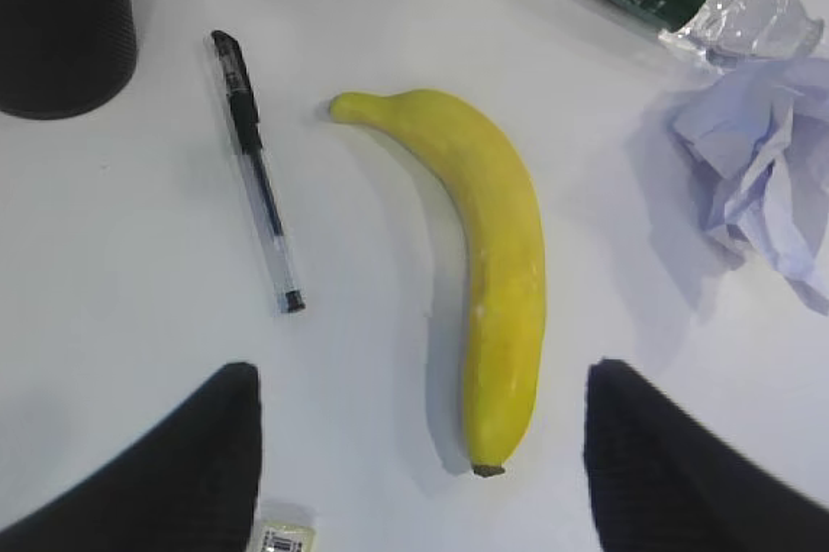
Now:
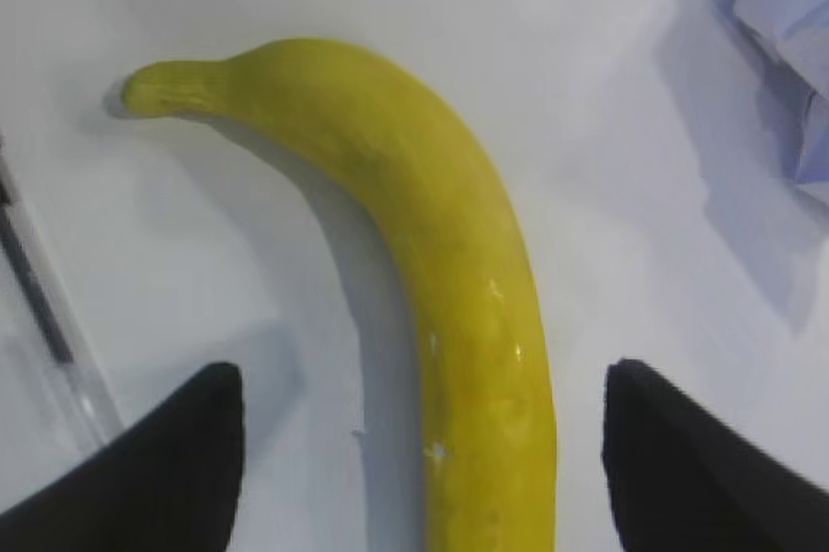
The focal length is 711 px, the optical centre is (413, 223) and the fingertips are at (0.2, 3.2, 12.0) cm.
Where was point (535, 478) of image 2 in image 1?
[534, 331]
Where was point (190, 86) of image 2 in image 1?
[367, 106]
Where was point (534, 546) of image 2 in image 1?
[528, 367]
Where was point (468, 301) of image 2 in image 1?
[506, 231]
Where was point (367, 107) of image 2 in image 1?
[463, 127]
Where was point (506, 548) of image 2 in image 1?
[512, 362]
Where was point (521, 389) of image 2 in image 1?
[532, 284]
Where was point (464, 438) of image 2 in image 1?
[497, 303]
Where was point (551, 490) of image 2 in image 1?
[541, 343]
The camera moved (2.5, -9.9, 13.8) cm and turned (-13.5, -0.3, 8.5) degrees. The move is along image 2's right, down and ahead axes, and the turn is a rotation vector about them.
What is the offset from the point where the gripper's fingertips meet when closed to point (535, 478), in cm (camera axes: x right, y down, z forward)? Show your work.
Match in image 1: (534, 331)
Lens distortion: small
Corrected for the turn = (534, 331) rotated by (13.5, 0.3, -8.5) degrees = (539, 144)
Disparity in y = 144 - 478 = -334 px
Pixels from centre = 144 - 223 = -79 px
Depth = (focal length · move down - pixels from centre · move ahead) / disparity = (711 · (-9.9) - (-79) · 13.8) / (-334) = (-7038.9 - (-1090.2)) / (-334) = -5948.7 / (-334) = 17.8 cm
Right of the camera = (x - centre x) · depth / focal length = (535 - 413) · 17.8 / 711 = 3.1 cm
Down from the camera = (y - centre y) · depth / focal length = (478 - 223) · 17.8 / 711 = 6.4 cm
From the fingertips = (right, down, depth) - fingertips = (3.1, 6.4, 17.8) - (0.2, 3.2, 12.0) = (2.9, 3.2, 5.8) cm
Between the fingers? no
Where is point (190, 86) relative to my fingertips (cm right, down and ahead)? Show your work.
Match in image 1: (367, 106)
Lens distortion: small
Corrected for the turn = (367, 106) rotated by (13.5, 0.3, -8.5) degrees = (337, -67)
Disparity in y = -67 - 86 = -153 px
Pixels from centre = -67 - 223 = -290 px
Depth = (focal length · move down - pixels from centre · move ahead) / disparity = (711 · (-9.9) - (-290) · 13.8) / (-153) = (-7038.9 - (-4002)) / (-153) = -3036.9 / (-153) = 19.8 cm
Right of the camera = (x - centre x) · depth / focal length = (190 - 413) · 19.8 / 711 = -6.2 cm
Down from the camera = (y - centre y) · depth / focal length = (86 - 223) · 19.8 / 711 = -3.8 cm
From the fingertips = (right, down, depth) - fingertips = (-6.2, -3.8, 19.8) - (0.2, 3.2, 12.0) = (-6.4, -7.0, 7.8) cm
Between the fingers? no
